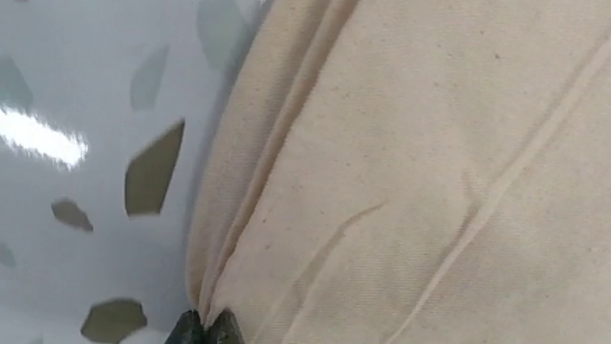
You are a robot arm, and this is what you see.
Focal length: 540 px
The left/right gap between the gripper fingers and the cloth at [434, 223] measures 5.8 centimeters to the right.
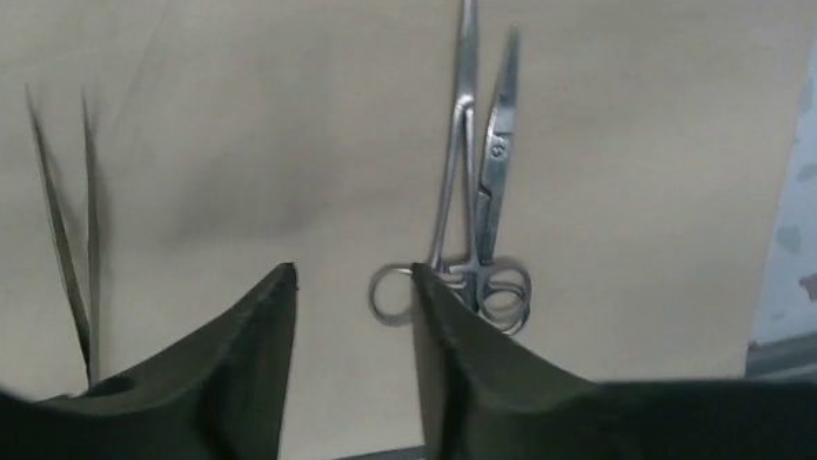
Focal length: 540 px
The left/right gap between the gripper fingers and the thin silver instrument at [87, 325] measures 11.3 centimeters to the left.
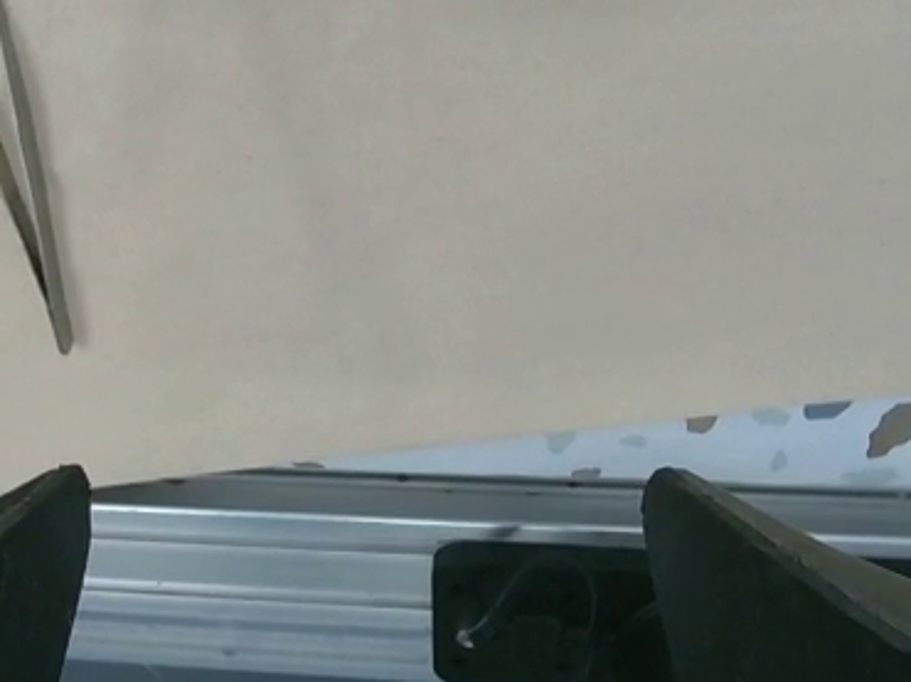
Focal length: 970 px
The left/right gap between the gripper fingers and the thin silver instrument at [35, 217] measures 10.1 centimeters to the left.
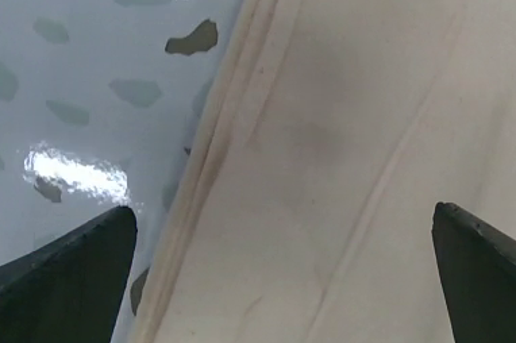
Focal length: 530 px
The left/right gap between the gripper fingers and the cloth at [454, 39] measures 6.1 centimeters to the right.
